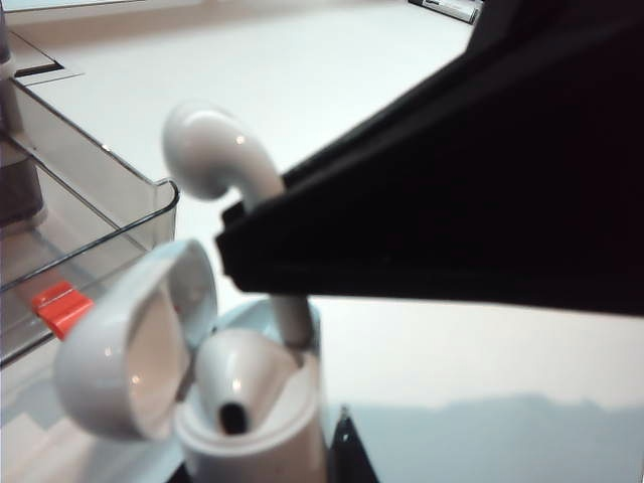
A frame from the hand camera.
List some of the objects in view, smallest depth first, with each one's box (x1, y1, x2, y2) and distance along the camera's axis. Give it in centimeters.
- red plastic piece: [31, 281, 94, 339], 17.1 cm
- clear plastic tray: [0, 83, 178, 366], 24.1 cm

